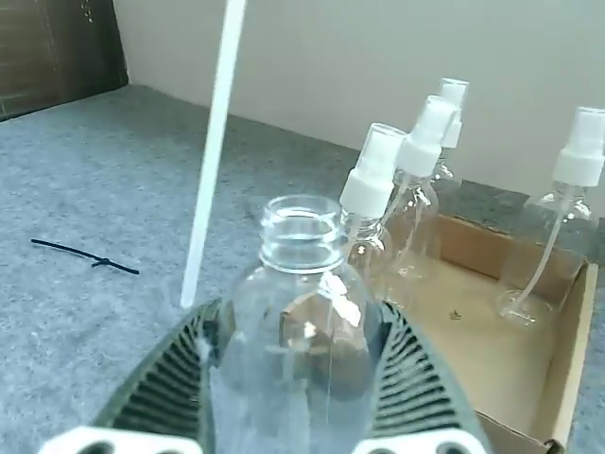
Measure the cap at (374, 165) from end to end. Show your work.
Actual size ~ 4.3 cm
Edges: (359, 214), (388, 126)
Size in pixels = sqrt((388 - 359)**2 + (214 - 126)**2) = 93 px
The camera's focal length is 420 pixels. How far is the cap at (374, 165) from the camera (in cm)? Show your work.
Depth = focal length * actual size / size in pixels = 420 * 4.3 / 93 = 19.4 cm
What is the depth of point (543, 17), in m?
0.370
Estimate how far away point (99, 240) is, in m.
0.362
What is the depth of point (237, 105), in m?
0.605
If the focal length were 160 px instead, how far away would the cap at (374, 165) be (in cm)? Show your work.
Depth = focal length * actual size / size in pixels = 160 * 4.3 / 93 = 7.4 cm
